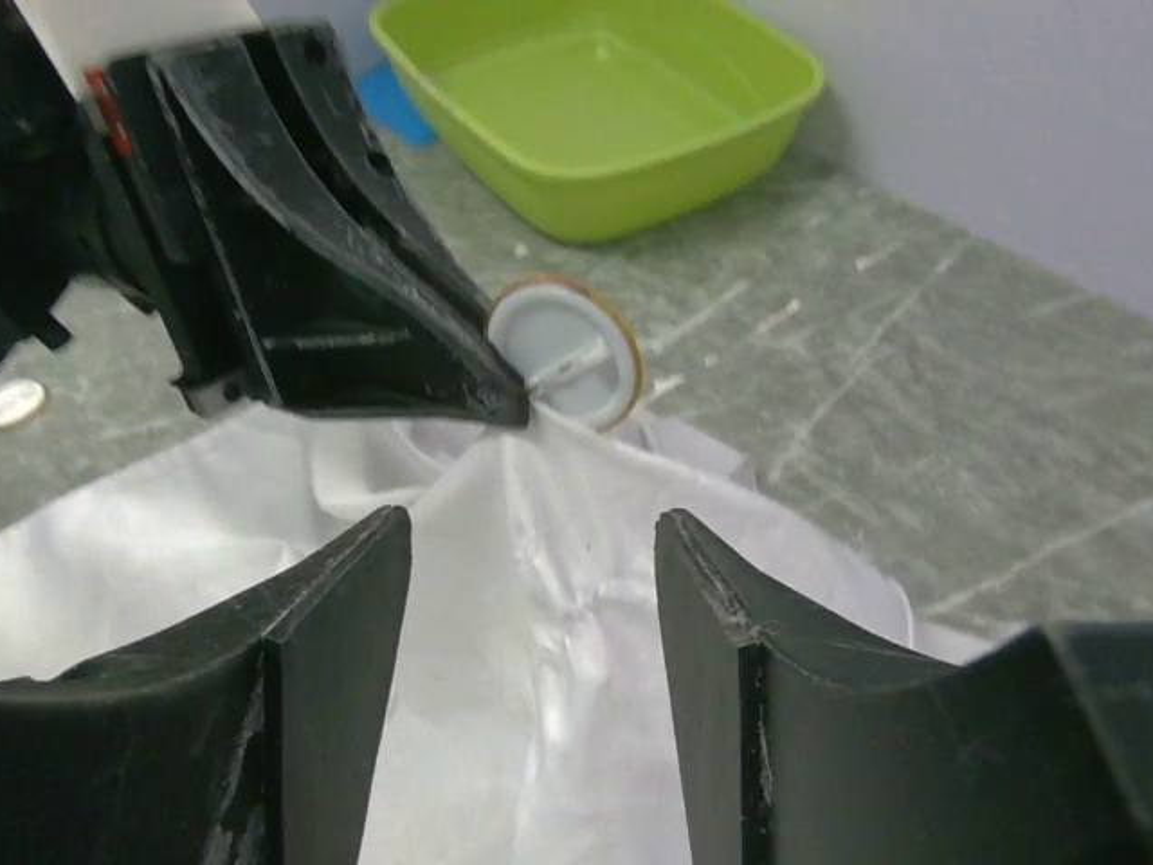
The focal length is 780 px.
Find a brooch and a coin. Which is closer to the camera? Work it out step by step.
Brooch: pixel (570, 352), depth ~ 19.1 cm
Coin: pixel (9, 402), depth ~ 51.0 cm
Depths: 19.1 < 51.0
Closer to the camera: brooch
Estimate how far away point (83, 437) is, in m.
0.49
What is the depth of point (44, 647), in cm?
37.9
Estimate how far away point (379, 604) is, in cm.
12.7
